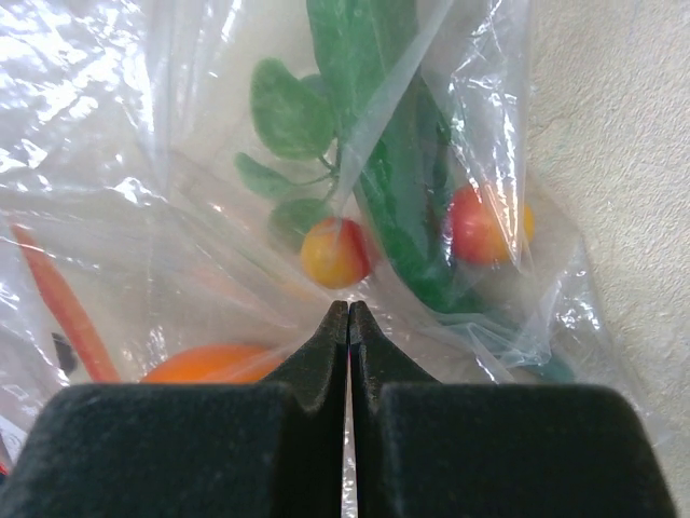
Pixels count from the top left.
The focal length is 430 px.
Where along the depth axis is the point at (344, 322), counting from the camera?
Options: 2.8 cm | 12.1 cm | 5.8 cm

12.1 cm

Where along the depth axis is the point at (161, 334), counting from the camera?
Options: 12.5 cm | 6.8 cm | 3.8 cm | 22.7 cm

22.7 cm

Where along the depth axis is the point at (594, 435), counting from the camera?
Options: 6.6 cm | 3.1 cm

3.1 cm

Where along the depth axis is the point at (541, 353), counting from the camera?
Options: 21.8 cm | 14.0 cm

14.0 cm

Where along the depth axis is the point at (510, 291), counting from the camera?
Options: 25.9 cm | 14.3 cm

14.3 cm

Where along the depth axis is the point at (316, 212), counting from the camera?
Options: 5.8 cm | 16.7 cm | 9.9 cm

16.7 cm

